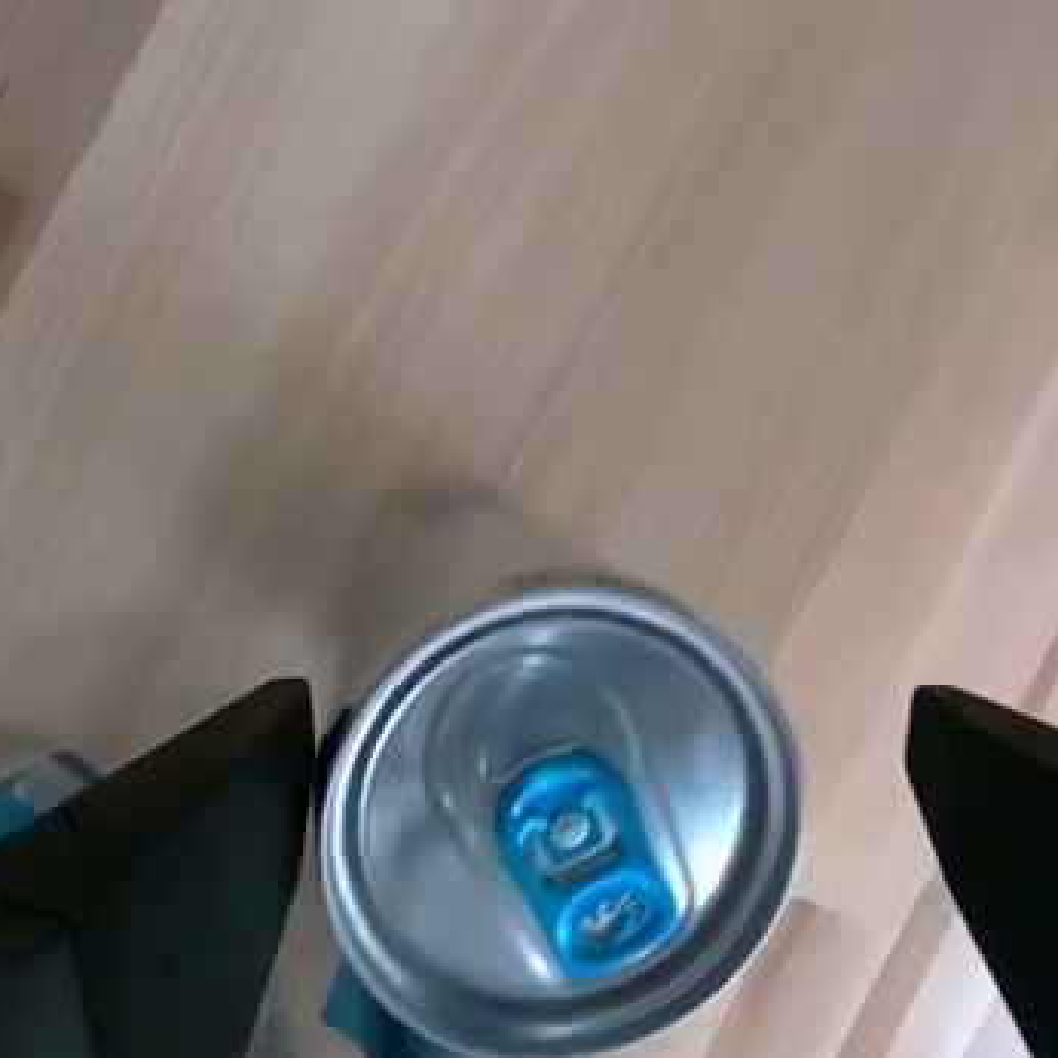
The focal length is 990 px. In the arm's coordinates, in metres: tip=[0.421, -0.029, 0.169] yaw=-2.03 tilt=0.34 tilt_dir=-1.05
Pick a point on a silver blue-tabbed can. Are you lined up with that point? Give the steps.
Silver blue-tabbed can: at (561, 827)
Going straight down, the gripper lands at: (627, 711)
Error right in the picture ≈ -0.007 m
Error up in the picture ≈ -0.012 m
Picture right, in the arm's axes = (cos(yaw), sin(yaw)) = (cos(-2.03), sin(-2.03)) = (-0.443, -0.896)
Picture up, in the arm's axes = (-sin(yaw), cos(yaw)) = (0.896, -0.443)
Move = error right × picture right + error up × picture up = -0.007 × (-0.443, -0.896) + (-0.012) × (0.896, -0.443) = (-0.008, 0.012) m
Target = tip + move = (0.421, -0.029) + (-0.008, 0.012) = (0.413, -0.017) m
Distance to move = √((-0.008)² + 0.012²) = 0.014 m
Lined up (within 0.02 m)? 0.014 < 0.02, so yes
